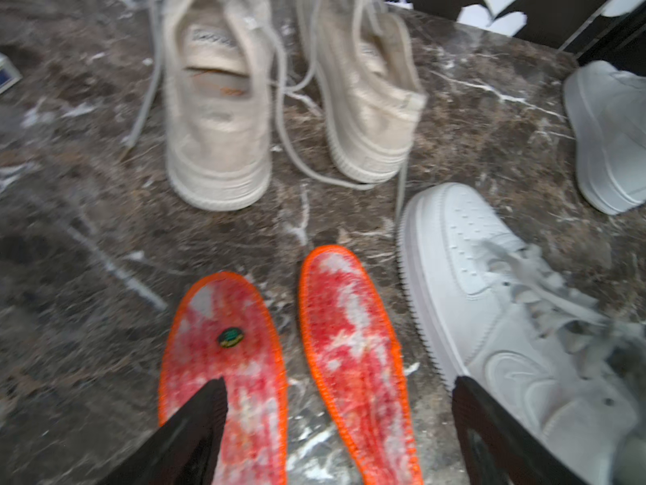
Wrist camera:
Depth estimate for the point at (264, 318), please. Approximately 20.5 cm
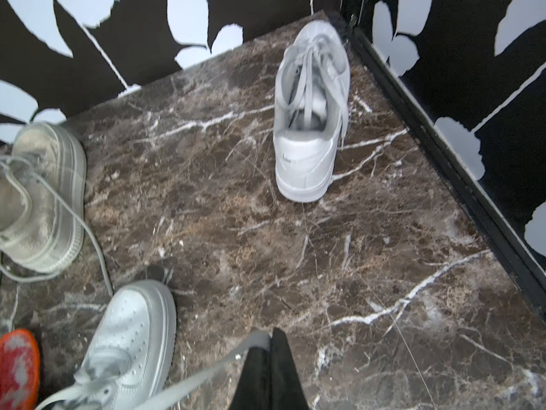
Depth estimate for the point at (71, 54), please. Approximately 38.5 cm
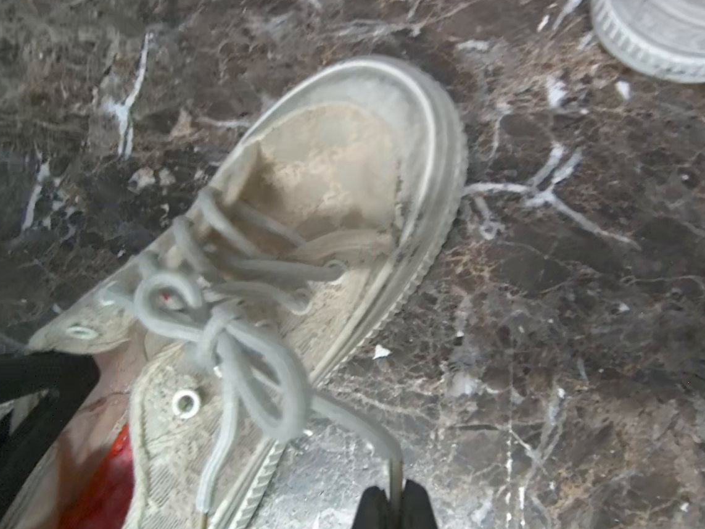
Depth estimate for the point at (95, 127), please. Approximately 25.7 cm
